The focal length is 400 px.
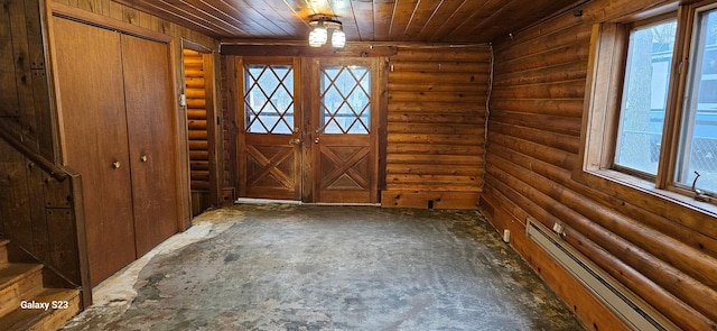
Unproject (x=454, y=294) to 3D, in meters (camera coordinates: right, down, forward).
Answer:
(0.70, 0.94, 2.92)

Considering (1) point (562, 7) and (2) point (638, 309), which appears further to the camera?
(1) point (562, 7)

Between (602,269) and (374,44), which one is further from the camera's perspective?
(374,44)

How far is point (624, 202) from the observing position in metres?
2.27

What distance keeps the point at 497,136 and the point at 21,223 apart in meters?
4.38

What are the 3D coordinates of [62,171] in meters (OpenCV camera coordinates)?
(-1.83, 0.03, 2.47)

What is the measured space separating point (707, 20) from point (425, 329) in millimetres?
2173

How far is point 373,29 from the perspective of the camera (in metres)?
4.16

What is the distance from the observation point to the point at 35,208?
2.50 meters

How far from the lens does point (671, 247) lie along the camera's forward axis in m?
1.90

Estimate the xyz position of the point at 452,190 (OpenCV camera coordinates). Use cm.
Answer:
(123, 32, 526)

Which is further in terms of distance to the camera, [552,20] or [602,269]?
[552,20]

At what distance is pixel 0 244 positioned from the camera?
246 cm

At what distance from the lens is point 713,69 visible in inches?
73.5

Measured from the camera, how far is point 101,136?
116 inches

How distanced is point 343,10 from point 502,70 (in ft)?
7.31

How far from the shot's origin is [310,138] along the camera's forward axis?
5.30 meters

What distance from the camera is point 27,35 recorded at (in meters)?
2.37

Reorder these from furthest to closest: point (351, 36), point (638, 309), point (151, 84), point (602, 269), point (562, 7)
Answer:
point (351, 36), point (151, 84), point (562, 7), point (602, 269), point (638, 309)

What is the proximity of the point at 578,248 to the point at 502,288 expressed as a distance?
2.06ft

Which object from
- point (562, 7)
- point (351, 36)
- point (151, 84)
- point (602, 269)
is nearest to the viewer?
point (602, 269)

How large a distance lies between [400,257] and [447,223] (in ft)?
3.97

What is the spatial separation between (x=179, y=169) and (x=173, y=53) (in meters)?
1.14
